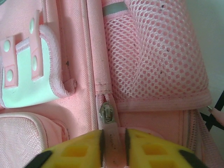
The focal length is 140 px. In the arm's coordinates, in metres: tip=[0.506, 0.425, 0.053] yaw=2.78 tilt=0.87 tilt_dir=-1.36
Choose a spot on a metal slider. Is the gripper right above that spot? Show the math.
Metal slider: at (106, 113)
Where the gripper would land: (115, 136)
Offset right in the picture: about 0.000 m
Offset up in the picture: about 0.015 m
Picture right, in the arm's axes = (cos(yaw), sin(yaw)) = (cos(2.78), sin(2.78)) = (-0.935, 0.354)
Picture up, in the arm's axes = (-sin(yaw), cos(yaw)) = (-0.354, -0.935)
Move = offset right * picture right + offset up * picture up = 0.000 * (-0.935, 0.354) + 0.015 * (-0.354, -0.935) = (-0.005, -0.014) m
Goal = tip + move = (0.506, 0.425) + (-0.005, -0.014) = (0.501, 0.411) m
Length of the move = sqrt((-0.005)^2 + (-0.014)^2) = 0.015 m
Lined up (within 0.02 m)? 0.015 < 0.02, so yes
